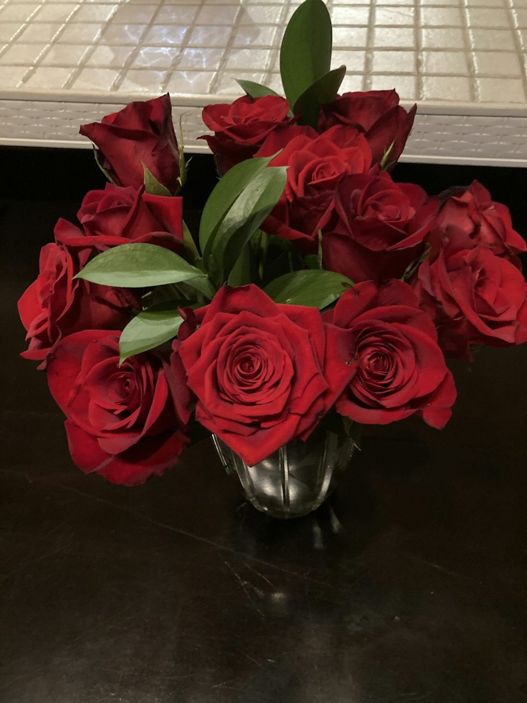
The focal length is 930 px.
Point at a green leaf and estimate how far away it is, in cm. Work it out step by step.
Position in the image: (139, 267)
Edge pixels: (84, 267), (205, 274)
Size in pixels = √((205 − 84)² + (274 − 267)²) = 121 px
True size ≈ 6.5 cm
Depth = focal length × true size ÷ size in pixels = 930 × 6.5 ÷ 121 = 50.0 cm
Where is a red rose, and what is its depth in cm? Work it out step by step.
Position in the image: (263, 371)
Edge pixels: (185, 335), (332, 404)
Size in pixels = √((332 − 185)² + (404 − 335)²) = 162 px
True size ≈ 8.4 cm
Depth = focal length × true size ÷ size in pixels = 930 × 8.4 ÷ 162 = 48.2 cm
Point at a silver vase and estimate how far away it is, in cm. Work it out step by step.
Position in the image: (291, 472)
Edge pixels: (240, 482), (350, 460)
Size in pixels = √((350 − 240)² + (482 − 460)²) = 112 px
True size ≈ 8.1 cm
Depth = focal length × true size ÷ size in pixels = 930 × 8.1 ÷ 112 = 67.3 cm
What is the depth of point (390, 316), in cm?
50.0
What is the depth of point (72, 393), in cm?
52.4
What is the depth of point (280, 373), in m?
0.479
